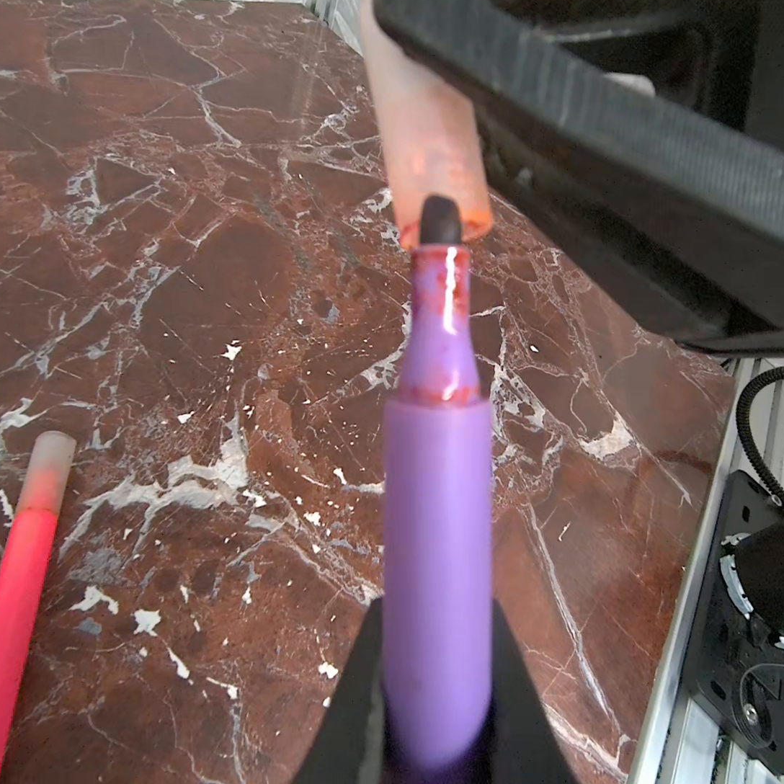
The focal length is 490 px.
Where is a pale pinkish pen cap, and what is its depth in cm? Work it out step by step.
Location: (54, 450)
Opposite edges: (38, 509), (57, 432)
Size in the image = sqrt((57 - 38)^2 + (509 - 432)^2) = 79 px
Actual size ≈ 3.3 cm
Distance from the camera = focal length * actual size / size in the image = 490 * 3.3 / 79 = 20.5 cm
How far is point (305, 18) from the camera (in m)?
0.630
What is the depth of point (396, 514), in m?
0.061
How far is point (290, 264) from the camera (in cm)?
36.4
